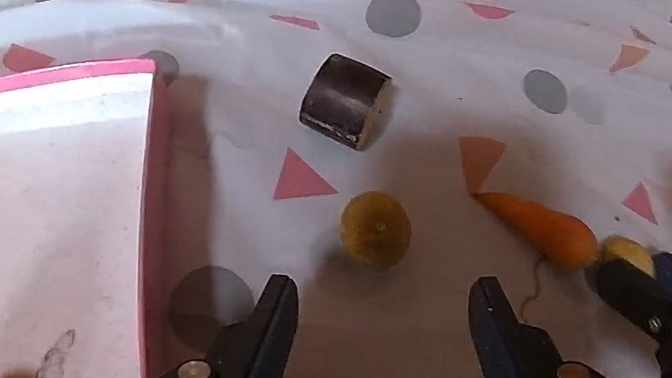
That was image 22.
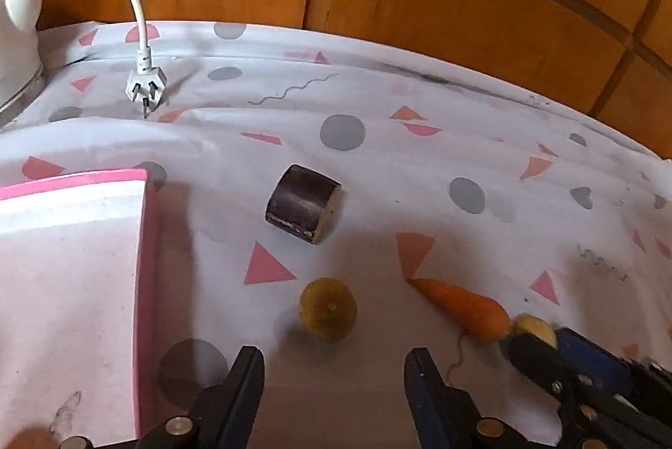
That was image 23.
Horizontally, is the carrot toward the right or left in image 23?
right
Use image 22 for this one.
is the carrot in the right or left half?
right
